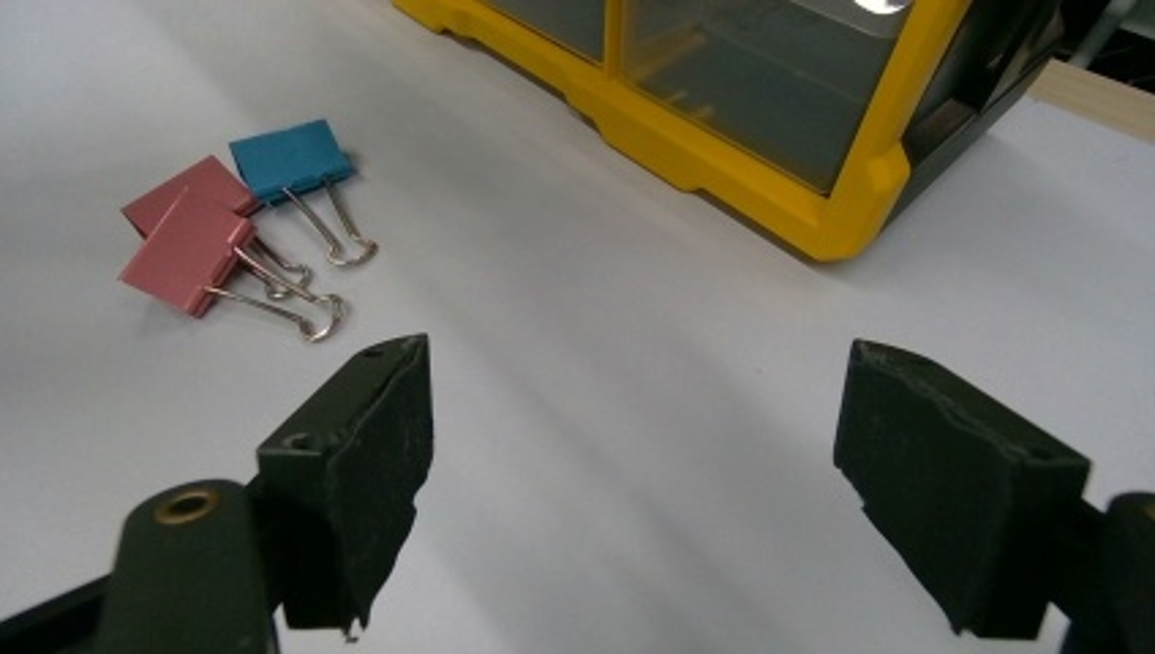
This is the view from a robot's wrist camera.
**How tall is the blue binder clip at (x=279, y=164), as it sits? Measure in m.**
It's 0.023 metres tall.

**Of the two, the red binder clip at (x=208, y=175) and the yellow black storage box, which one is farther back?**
The red binder clip is farther.

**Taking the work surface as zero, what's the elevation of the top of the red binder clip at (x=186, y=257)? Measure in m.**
Its top is 0.029 metres up.

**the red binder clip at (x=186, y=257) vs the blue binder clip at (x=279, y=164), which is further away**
Looks like the blue binder clip.

